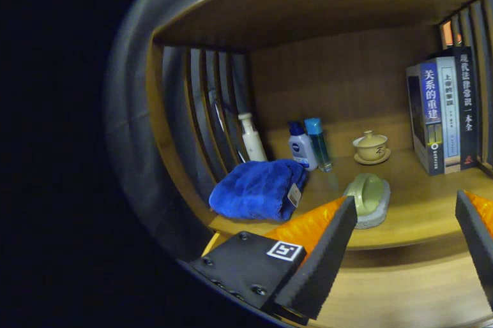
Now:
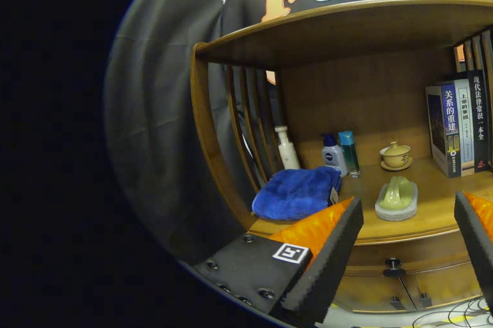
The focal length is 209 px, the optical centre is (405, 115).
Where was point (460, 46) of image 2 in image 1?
[446, 24]
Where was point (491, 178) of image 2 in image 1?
[480, 177]
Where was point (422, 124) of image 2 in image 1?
[402, 111]
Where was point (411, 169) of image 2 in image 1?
[388, 163]
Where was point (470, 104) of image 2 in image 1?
[456, 88]
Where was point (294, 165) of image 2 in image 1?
[259, 157]
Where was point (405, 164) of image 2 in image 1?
[381, 157]
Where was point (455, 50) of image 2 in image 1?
[441, 29]
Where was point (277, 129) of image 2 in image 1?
[241, 117]
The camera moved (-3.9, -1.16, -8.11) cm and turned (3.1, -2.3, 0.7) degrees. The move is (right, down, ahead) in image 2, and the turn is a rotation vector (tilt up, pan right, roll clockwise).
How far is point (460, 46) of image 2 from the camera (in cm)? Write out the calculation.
In image 1: (446, 24)
Lens distortion: too large to triangulate
Estimated depth ~ 60.6 cm
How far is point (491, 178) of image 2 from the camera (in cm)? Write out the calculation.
In image 1: (480, 177)
Lens distortion: too large to triangulate
Estimated depth ~ 44.8 cm
